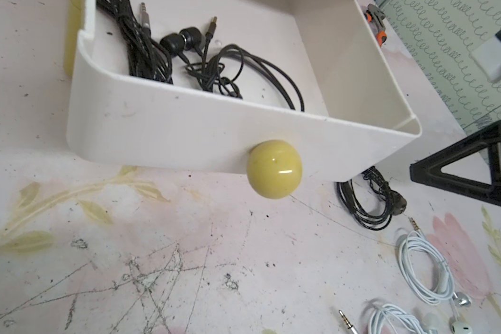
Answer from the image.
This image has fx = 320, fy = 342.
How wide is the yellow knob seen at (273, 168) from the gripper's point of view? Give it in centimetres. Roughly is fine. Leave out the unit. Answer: 3
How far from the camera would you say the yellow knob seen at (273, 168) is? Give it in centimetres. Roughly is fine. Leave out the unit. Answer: 16
